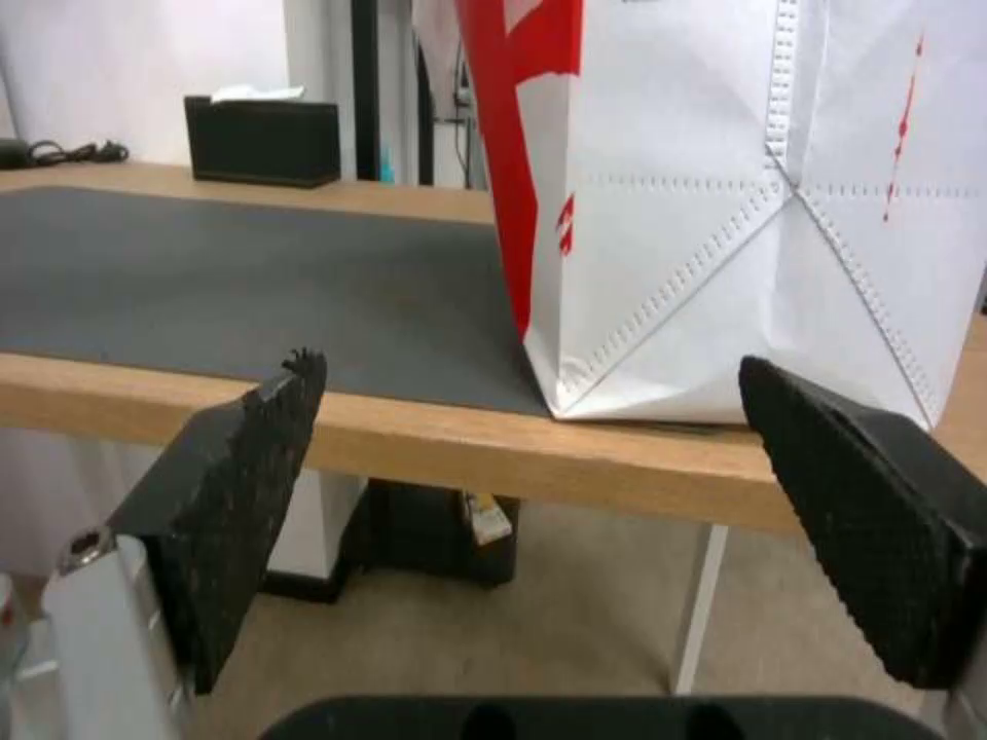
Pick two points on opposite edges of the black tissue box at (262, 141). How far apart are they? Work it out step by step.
True size ≈ 22.9 cm
Edges: (190, 139), (339, 145)
Apparent size = √((339 − 190)² + (145 − 139)²) = 149 px
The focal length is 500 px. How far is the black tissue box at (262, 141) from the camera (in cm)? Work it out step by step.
Distance from the camera = focal length × true size ÷ apparent size = 500 × 22.9 ÷ 149 = 76.8 cm
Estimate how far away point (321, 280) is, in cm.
45.9
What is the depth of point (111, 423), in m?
0.304
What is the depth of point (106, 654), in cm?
6.1
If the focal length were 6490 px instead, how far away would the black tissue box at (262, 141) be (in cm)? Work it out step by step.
Distance from the camera = focal length × true size ÷ apparent size = 6490 × 22.9 ÷ 149 = 997.5 cm
